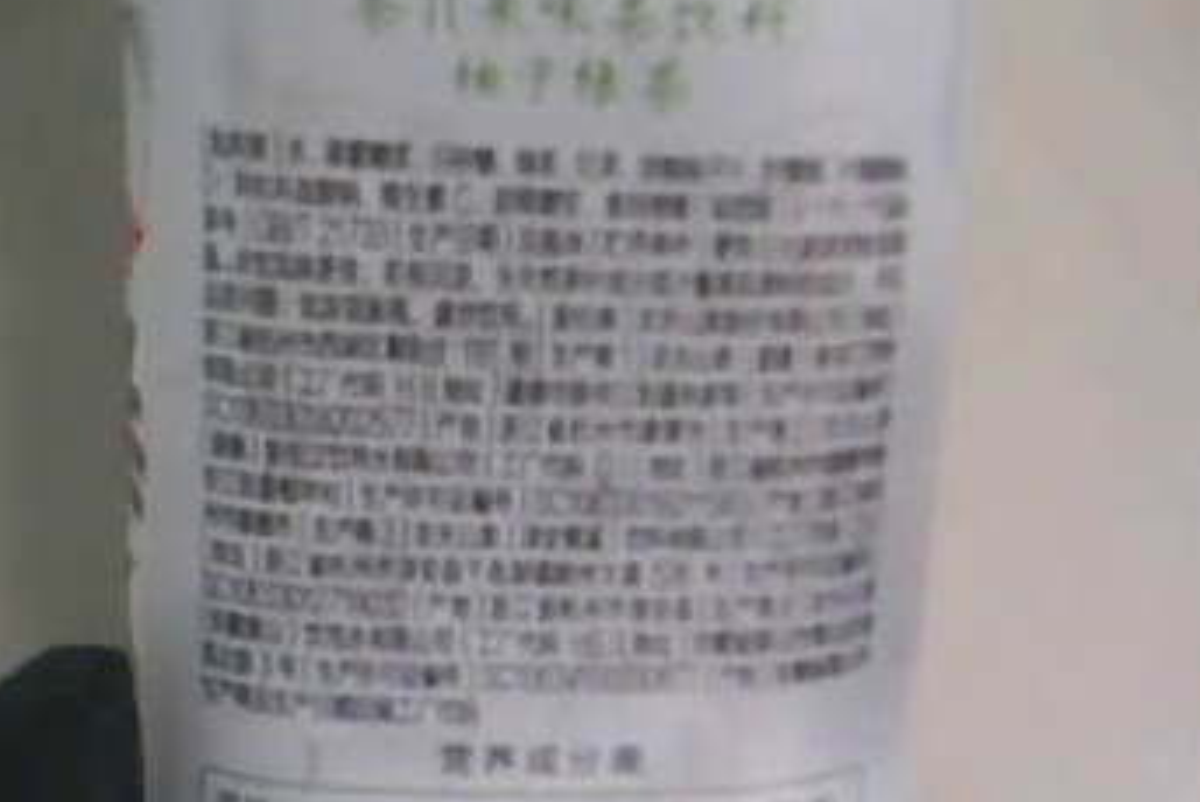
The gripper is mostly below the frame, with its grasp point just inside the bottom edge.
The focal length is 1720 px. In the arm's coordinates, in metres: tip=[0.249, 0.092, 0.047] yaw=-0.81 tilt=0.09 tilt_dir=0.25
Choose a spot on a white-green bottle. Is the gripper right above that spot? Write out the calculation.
White-green bottle: pixel (449, 520)
Where the gripper would land: (710, 780)
Offset right in the picture ~ -0.017 m
Offset up in the picture ~ 0.019 m
Picture right, in the arm's axes = (cos(yaw), sin(yaw)) = (cos(-0.81), sin(-0.81)) = (0.689, -0.724)
Picture up, in the arm's axes = (-sin(yaw), cos(yaw)) = (0.724, 0.689)
Move = offset right * picture right + offset up * picture up = -0.017 * (0.689, -0.724) + 0.019 * (0.724, 0.689) = (0.002, 0.025) m
Target = tip + move = (0.249, 0.092) + (0.002, 0.025) = (0.251, 0.117) m
Distance to move = sqrt(0.002**2 + 0.025**2) = 0.025 m
Lined up (within 0.02 m)? 0.025 >= 0.02, so no
